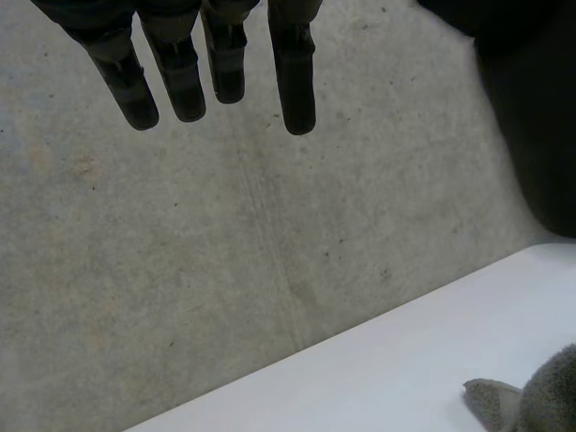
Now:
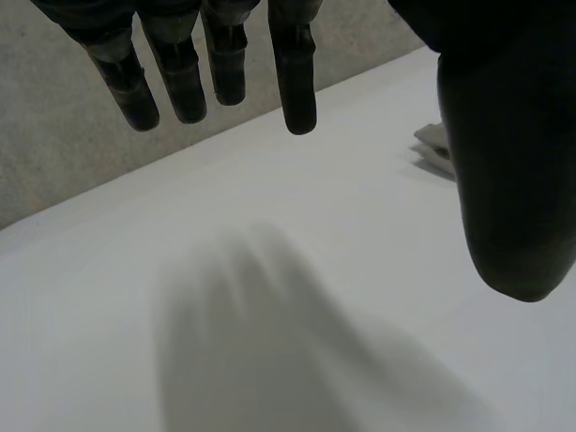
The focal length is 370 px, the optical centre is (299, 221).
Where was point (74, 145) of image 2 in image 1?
[56, 411]
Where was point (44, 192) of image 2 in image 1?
out of view
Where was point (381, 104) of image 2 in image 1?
[367, 391]
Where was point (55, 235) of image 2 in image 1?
out of view
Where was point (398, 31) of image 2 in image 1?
[388, 287]
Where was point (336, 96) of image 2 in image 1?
[326, 360]
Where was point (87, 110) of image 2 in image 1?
[78, 376]
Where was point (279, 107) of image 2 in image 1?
[270, 363]
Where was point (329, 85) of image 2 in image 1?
[322, 340]
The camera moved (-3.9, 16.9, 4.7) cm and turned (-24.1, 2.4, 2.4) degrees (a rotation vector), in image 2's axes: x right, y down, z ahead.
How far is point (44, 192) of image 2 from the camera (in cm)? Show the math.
Match in image 1: out of view, so can't triangulate
Estimated depth ≈ 55.4 cm
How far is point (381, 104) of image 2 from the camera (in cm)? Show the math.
Match in image 1: (367, 391)
Lens distortion: small
With the camera's turn undone = (367, 391) rotated by (24.1, -2.4, -2.4) degrees = (349, 222)
Disparity in y = 222 − 104 = 118 px
Pixels from centre = 222 − 221 = 1 px
Depth = (focal length × move down − pixels from centre × move ahead) ÷ disparity = (370 × 16.9 − 1 × 4.7) ÷ 118 = (6253 − 4.7) ÷ 118 = 6248.3 ÷ 118 = 53.0 cm
